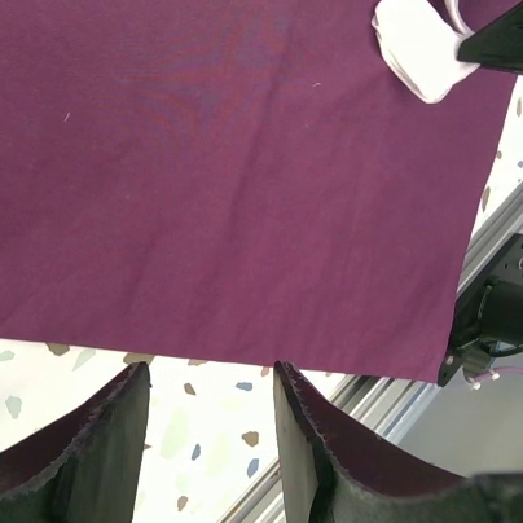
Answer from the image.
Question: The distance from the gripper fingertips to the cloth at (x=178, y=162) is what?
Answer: 14.5 cm

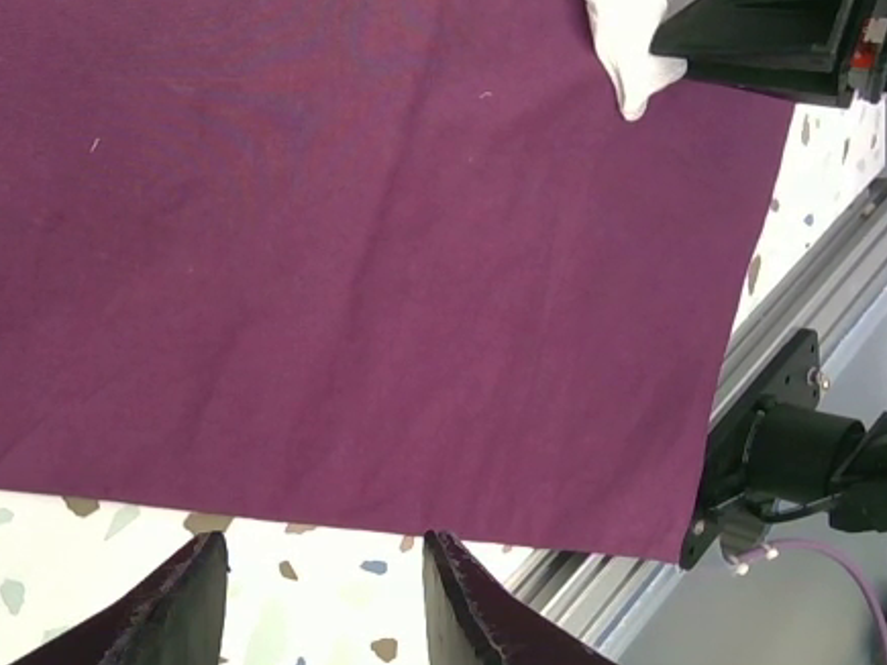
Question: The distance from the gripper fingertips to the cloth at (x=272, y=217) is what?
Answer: 14.8 cm

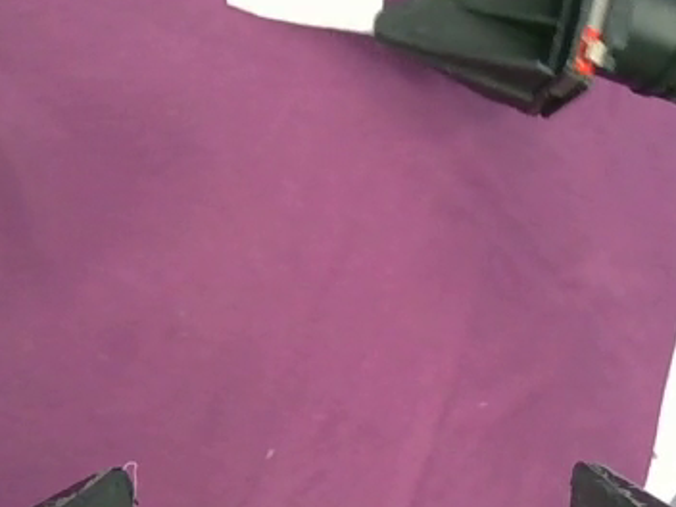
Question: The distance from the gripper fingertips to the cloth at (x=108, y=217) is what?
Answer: 17.2 cm

